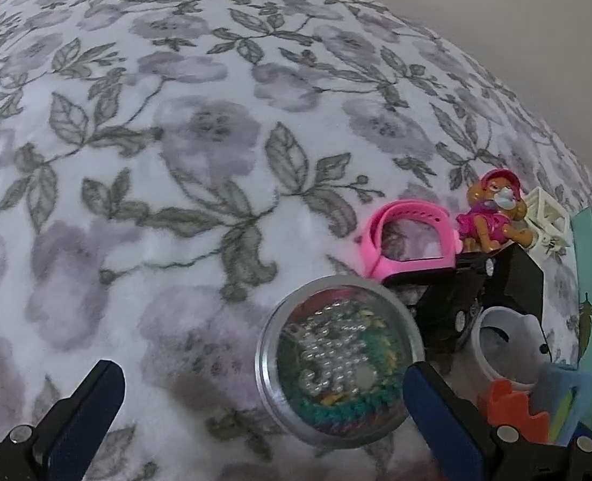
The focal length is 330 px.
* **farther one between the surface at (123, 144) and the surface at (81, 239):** surface at (123, 144)
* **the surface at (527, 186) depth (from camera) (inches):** 10.6
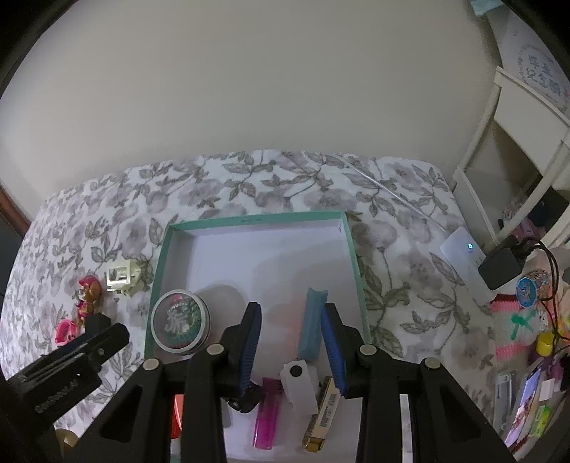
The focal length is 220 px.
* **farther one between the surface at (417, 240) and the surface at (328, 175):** surface at (328, 175)
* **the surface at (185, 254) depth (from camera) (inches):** 10.6
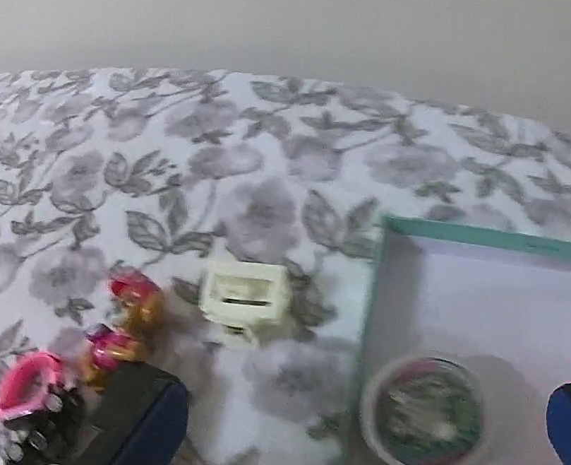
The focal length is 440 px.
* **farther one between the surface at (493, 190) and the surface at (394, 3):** surface at (394, 3)
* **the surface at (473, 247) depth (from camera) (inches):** 10.9
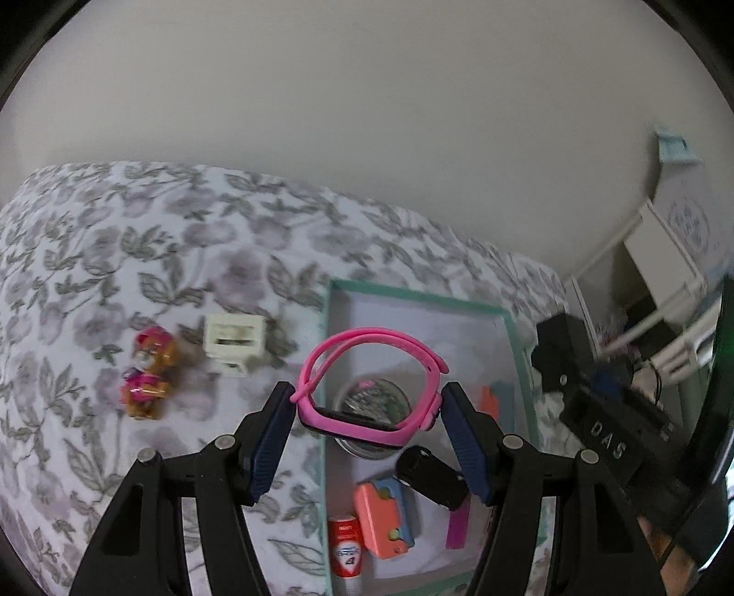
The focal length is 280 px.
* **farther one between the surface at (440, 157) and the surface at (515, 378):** surface at (440, 157)
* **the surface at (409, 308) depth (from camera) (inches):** 12.3
